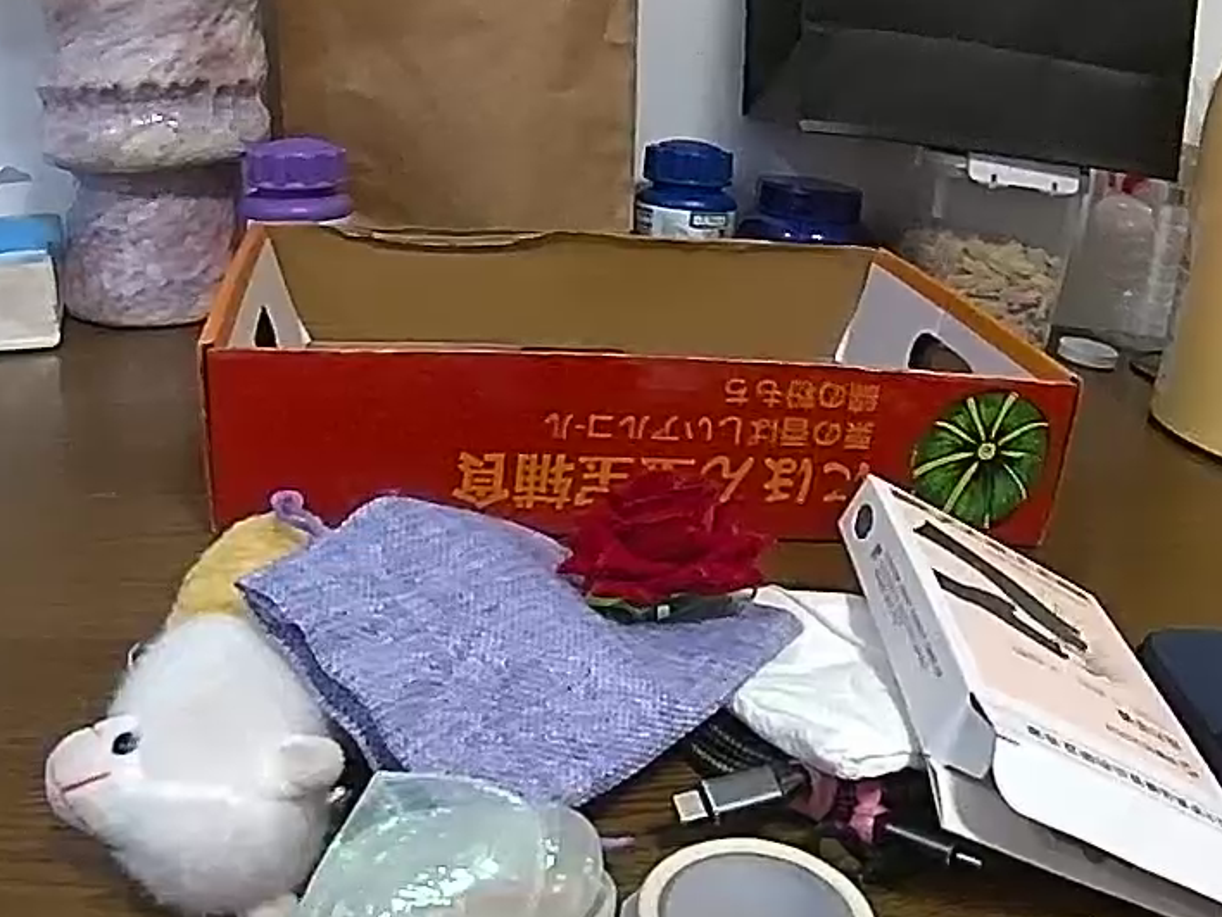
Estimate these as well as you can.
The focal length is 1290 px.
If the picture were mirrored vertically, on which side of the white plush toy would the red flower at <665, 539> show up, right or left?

Right

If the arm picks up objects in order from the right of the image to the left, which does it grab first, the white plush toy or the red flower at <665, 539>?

The red flower

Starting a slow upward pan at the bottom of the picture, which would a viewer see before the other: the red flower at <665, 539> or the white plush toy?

The white plush toy

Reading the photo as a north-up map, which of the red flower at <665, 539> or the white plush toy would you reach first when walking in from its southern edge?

The white plush toy

